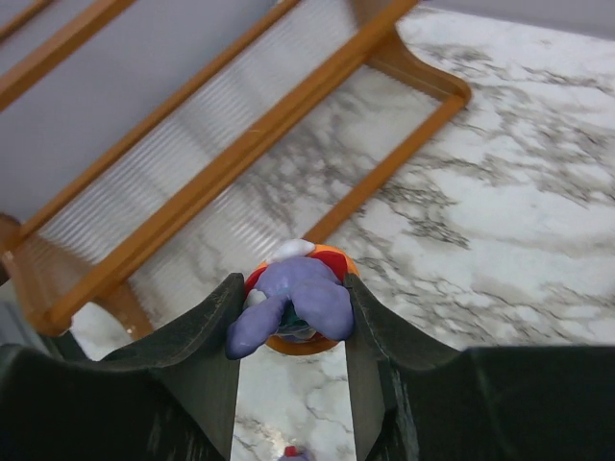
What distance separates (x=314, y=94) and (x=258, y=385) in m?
0.303

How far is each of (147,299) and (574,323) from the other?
0.482m

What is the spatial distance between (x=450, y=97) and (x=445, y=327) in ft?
0.912

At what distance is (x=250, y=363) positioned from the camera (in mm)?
415

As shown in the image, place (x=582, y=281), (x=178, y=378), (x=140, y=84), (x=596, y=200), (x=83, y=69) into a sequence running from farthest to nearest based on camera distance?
(x=140, y=84) → (x=83, y=69) → (x=596, y=200) → (x=582, y=281) → (x=178, y=378)

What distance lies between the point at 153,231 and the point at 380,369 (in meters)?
0.310

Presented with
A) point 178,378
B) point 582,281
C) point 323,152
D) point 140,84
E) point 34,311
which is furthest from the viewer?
point 140,84

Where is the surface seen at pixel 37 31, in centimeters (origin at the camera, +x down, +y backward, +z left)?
(-15.9, -29.5, 21.5)

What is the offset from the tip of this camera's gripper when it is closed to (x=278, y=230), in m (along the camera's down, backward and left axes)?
(-0.023, -0.334, 0.035)

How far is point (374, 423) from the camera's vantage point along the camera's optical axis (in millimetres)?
67

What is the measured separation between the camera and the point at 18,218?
23.79 inches

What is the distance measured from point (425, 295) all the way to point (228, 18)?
0.630 m

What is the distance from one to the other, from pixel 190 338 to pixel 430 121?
1.442ft

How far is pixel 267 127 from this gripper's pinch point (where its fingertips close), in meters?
0.229

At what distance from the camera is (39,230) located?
388 mm

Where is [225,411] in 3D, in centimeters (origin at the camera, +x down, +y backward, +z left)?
(4.7, -9.9, 2.2)

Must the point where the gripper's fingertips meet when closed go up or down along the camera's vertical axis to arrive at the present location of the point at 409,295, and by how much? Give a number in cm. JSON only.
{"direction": "down", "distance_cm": 4.6}

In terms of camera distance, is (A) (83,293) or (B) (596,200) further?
(B) (596,200)

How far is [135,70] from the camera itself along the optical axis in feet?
2.073

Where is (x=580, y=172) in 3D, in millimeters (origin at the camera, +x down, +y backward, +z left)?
(-64, -394, -286)

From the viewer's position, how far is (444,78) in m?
0.459

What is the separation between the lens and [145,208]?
0.579 meters

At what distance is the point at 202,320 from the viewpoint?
9.6 centimetres

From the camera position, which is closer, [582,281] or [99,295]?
[582,281]

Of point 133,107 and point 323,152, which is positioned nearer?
point 323,152

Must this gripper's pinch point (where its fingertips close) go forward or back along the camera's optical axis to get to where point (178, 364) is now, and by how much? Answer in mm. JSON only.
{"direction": "back", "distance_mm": 83}

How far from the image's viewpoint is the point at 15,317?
0.560 metres
